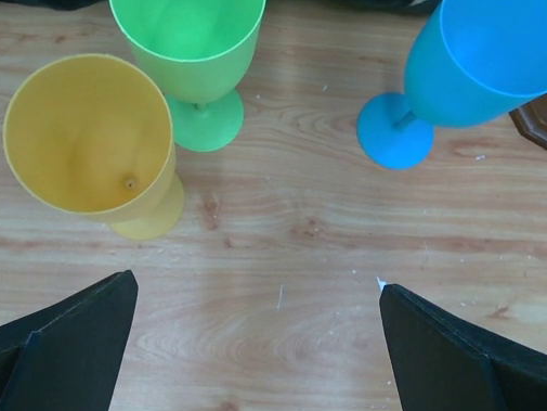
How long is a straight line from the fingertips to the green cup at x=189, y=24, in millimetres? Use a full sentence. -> The gap between the jaw tips and the green cup at x=189, y=24 is about 232 millimetres.
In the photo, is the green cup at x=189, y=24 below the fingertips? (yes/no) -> No.
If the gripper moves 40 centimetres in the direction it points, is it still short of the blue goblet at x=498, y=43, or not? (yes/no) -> no
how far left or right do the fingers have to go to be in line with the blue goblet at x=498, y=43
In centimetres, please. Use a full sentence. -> I need to move sideways to line up with the blue goblet at x=498, y=43, and the move is 16.1 centimetres to the right.
